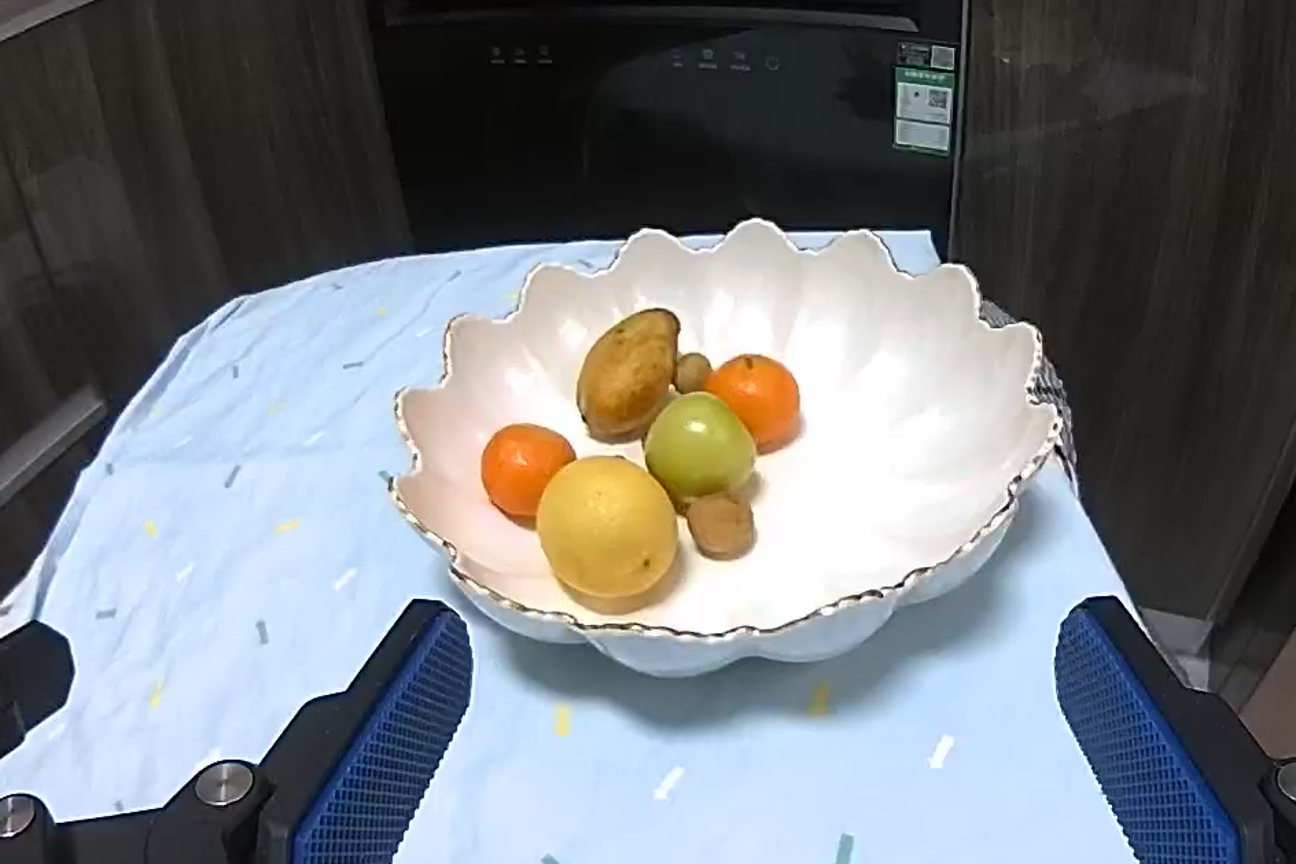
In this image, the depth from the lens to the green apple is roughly 35.6 centimeters.
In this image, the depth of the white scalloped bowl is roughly 43.1 centimeters.
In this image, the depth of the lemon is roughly 30.7 centimeters.
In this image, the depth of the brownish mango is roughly 40.9 centimeters.
